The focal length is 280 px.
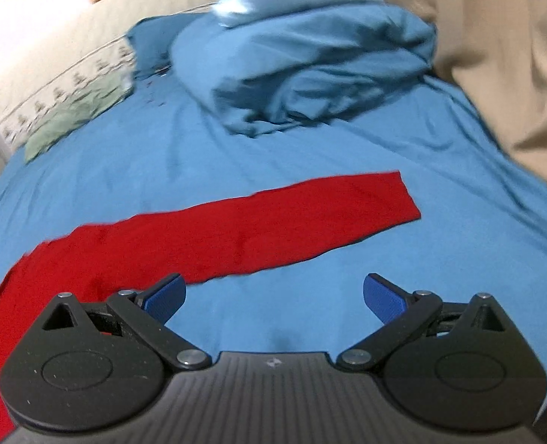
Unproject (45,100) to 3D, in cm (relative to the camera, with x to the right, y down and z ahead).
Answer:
(-139.0, -73.3, 116.3)

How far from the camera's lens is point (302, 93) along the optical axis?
467 millimetres

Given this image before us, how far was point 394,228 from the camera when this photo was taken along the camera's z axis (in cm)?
29.7

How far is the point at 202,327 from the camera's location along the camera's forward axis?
10.61 inches

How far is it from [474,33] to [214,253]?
649 millimetres

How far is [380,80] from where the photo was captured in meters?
0.478

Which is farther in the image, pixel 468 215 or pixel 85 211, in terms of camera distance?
pixel 85 211

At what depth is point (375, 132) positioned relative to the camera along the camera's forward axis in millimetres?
450

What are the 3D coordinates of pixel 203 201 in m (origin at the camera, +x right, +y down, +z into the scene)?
(-0.108, -0.032, 0.421)

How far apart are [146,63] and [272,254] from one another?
1.454 meters

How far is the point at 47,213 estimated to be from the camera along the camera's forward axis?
1.806ft

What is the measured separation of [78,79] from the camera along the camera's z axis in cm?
120.0

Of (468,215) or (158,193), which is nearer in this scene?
(468,215)

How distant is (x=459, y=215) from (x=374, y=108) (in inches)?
12.28

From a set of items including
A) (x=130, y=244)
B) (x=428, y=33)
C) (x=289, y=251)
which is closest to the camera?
(x=289, y=251)

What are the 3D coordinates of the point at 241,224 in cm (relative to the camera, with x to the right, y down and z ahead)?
(-4.1, 0.4, 35.8)

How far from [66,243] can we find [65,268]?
7.0 cm

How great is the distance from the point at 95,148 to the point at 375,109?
0.804 m

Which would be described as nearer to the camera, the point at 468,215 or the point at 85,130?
the point at 468,215

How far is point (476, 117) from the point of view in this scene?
38.9 centimetres

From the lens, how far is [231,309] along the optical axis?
0.911ft

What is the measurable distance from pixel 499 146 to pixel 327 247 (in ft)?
1.151

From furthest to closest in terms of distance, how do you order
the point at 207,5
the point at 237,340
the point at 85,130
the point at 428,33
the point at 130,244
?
the point at 207,5
the point at 85,130
the point at 428,33
the point at 130,244
the point at 237,340
